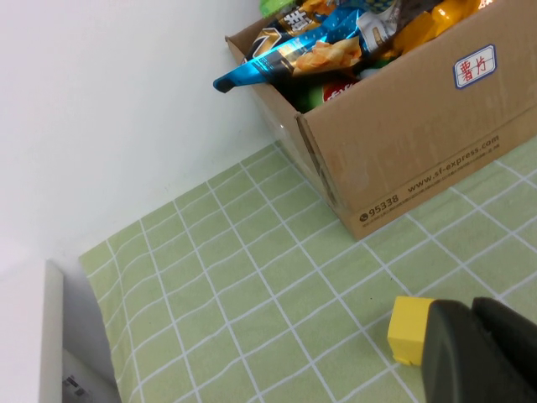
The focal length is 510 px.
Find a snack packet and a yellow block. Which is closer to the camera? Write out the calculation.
Snack packet: pixel (353, 31), depth ~ 42.9 cm
Yellow block: pixel (411, 311), depth ~ 36.6 cm
Comparison: 36.6 < 42.9
Closer: yellow block
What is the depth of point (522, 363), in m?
0.088
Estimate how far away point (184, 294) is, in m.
0.526
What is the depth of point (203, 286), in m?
0.523
